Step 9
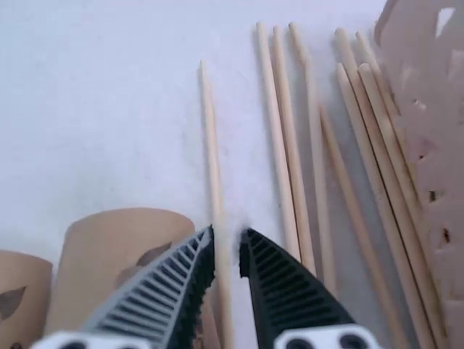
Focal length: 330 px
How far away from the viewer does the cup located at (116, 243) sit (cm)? 12.0
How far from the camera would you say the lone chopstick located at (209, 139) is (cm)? 18.1
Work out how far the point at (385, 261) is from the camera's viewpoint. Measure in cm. 14.6
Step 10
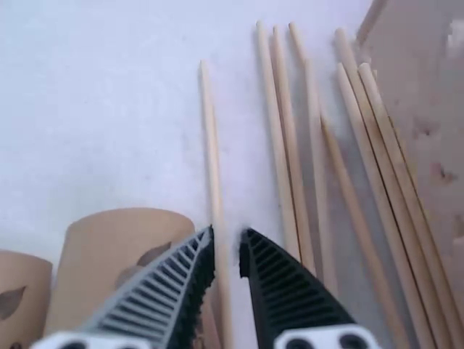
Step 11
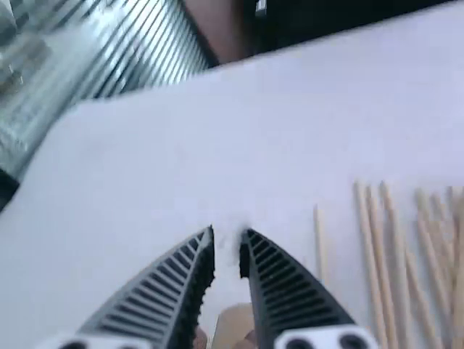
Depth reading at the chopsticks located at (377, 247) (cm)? 24.4
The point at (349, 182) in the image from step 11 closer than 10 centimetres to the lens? no
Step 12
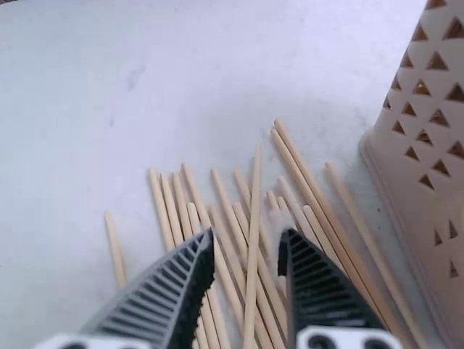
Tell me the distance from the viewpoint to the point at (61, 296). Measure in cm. 20.4
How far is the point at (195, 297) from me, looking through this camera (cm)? 9.9
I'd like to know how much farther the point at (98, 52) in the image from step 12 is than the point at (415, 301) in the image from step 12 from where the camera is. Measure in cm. 11.0
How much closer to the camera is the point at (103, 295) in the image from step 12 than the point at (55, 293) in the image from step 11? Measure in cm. 13.9
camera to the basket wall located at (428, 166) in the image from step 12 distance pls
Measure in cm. 14.7
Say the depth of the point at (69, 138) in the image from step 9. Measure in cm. 20.2
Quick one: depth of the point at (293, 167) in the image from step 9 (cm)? 16.5
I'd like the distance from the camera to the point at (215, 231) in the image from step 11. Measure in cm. 31.1
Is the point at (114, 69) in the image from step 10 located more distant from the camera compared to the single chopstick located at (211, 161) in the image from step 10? yes
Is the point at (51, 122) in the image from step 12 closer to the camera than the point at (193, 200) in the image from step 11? yes
